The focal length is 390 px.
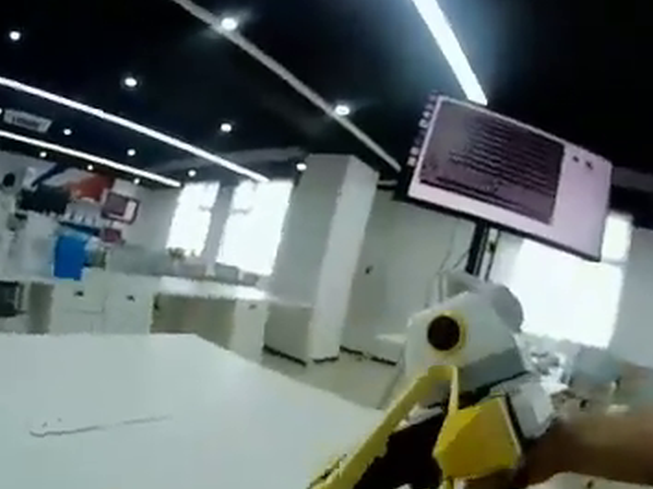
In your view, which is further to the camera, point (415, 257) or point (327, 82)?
point (415, 257)

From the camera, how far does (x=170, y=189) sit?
5500 mm

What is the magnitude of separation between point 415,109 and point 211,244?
3.453 m

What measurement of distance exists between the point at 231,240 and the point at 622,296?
508.5 centimetres

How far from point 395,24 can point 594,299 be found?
3428 mm

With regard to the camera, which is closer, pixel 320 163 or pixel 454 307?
pixel 454 307

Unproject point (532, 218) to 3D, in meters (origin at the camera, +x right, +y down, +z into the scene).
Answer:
(0.523, -0.084, 0.911)

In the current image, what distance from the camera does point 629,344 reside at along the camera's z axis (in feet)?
10.244

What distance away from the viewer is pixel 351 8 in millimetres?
2425

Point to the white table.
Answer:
(4, 432)

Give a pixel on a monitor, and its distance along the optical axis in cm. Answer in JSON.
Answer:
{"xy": [511, 174], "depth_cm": 93.6}

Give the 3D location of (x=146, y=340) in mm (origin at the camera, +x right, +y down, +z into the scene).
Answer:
(-600, 266, 1145)

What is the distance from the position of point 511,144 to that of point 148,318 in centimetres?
240.9

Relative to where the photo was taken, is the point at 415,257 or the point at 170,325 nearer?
the point at 170,325

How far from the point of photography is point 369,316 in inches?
196.13

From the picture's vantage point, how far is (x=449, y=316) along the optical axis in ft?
0.736

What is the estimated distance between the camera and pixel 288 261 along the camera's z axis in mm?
4624

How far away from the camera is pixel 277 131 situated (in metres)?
4.709

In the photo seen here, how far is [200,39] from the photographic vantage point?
3.047 metres
